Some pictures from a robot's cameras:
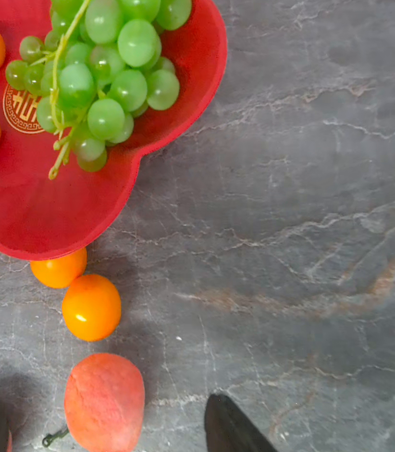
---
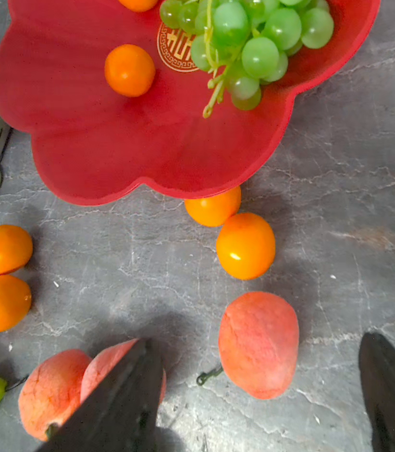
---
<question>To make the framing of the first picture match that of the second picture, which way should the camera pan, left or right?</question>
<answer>left</answer>
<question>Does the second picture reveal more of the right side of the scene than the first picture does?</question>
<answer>no</answer>
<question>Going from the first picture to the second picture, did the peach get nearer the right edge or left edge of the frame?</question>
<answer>right edge</answer>
